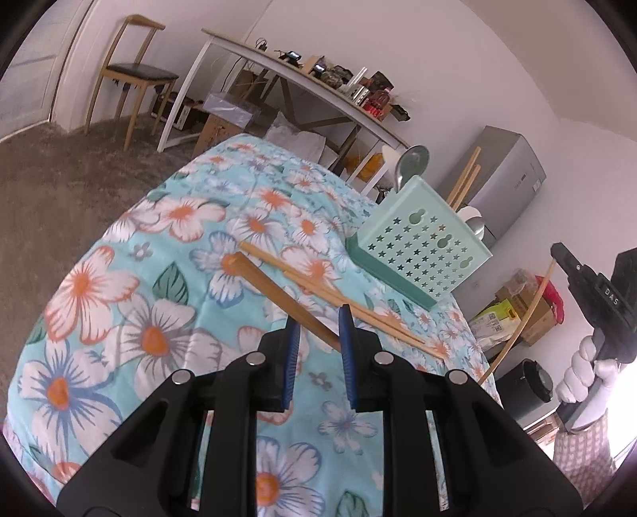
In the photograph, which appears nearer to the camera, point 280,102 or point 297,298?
point 297,298

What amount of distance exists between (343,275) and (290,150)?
1.393m

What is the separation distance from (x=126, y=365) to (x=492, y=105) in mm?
3012

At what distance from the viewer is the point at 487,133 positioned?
180.1 cm

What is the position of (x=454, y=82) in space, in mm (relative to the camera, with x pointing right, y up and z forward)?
(1323, 1680, 1705)

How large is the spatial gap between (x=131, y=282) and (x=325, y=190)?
1.170 feet

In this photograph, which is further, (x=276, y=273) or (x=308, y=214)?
(x=308, y=214)

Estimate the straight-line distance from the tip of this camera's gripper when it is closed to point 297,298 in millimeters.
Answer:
67

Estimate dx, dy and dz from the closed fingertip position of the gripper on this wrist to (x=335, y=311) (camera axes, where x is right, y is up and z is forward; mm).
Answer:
(14, -17, 83)

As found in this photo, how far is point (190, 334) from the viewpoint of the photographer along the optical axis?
0.119 m

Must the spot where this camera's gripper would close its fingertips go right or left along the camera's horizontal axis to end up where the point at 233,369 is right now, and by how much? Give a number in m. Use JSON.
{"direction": "left", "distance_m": 0.028}

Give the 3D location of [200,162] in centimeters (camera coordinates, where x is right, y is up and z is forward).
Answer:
(-15.7, 11.8, 27.8)

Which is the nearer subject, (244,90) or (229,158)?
(229,158)

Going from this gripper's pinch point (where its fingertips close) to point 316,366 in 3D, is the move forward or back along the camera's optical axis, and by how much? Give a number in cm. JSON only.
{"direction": "forward", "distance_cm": 2.7}

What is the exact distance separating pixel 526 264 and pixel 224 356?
2.362m

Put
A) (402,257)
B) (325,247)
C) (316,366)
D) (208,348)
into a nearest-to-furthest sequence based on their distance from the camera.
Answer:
(208,348)
(316,366)
(325,247)
(402,257)

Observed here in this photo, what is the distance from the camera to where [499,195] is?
1.680 meters

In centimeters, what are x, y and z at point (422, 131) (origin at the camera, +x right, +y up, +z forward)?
(99.1, 117.8, 201.5)

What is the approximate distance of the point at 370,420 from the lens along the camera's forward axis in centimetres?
14.3

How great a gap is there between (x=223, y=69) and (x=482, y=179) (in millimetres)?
2539

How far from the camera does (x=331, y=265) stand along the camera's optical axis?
0.858 ft

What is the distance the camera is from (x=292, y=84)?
1.701 meters

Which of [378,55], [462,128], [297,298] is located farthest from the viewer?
[462,128]

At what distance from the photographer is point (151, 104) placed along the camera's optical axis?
124.3 centimetres

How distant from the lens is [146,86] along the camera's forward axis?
0.711 m

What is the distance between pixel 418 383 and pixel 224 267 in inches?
5.78

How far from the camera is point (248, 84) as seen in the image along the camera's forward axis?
1425 millimetres
